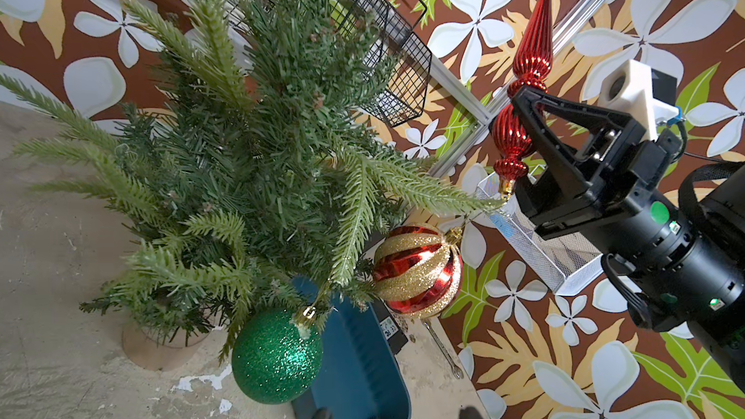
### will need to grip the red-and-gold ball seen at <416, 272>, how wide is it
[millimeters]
68 millimeters.

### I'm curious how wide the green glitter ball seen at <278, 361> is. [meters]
0.055 meters.

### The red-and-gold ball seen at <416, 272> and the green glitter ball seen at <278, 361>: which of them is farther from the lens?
The red-and-gold ball.

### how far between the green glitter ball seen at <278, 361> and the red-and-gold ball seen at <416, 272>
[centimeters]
10.9 centimeters.

